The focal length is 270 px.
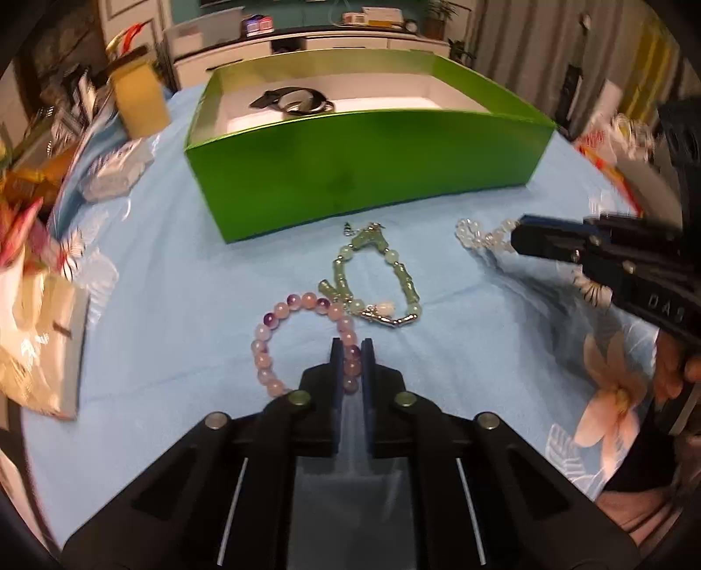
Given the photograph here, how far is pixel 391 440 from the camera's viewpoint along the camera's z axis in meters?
0.07

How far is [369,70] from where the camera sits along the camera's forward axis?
253 millimetres

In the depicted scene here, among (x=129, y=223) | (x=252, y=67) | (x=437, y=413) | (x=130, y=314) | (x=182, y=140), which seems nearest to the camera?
(x=437, y=413)

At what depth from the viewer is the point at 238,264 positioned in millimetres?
151

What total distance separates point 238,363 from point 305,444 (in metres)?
0.07

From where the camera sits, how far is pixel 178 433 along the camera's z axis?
0.10 metres

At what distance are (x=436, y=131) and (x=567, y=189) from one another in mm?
223

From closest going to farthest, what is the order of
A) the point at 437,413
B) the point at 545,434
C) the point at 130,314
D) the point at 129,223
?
the point at 437,413 → the point at 545,434 → the point at 130,314 → the point at 129,223

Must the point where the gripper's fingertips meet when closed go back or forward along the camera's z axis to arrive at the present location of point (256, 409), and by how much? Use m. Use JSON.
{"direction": "back", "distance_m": 0.021}

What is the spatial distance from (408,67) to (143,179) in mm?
333

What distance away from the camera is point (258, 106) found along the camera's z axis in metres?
0.18

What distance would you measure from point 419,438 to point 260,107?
240mm

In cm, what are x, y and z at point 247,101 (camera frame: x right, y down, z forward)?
(-11.7, -20.1, 24.1)

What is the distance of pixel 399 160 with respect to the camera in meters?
0.15

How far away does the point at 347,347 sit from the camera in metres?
0.13

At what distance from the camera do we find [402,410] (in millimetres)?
73

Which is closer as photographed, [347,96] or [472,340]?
[472,340]

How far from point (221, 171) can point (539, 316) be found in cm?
20.2

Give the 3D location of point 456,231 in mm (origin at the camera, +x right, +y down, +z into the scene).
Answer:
(72, -32, 173)

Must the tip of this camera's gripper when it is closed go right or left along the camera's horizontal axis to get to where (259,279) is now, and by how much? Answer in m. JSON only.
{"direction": "left", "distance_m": 0.051}

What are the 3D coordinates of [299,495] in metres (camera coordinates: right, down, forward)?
(-0.023, 0.096, 0.089)

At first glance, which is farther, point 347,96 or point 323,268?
point 347,96

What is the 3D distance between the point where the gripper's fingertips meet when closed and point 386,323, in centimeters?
2.2

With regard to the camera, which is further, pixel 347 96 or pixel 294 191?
pixel 347 96

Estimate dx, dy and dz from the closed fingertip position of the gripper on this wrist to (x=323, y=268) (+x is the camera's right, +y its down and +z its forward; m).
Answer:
(-0.015, -0.040, 0.022)

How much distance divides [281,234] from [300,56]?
0.723 feet

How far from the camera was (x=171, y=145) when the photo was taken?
0.23 m
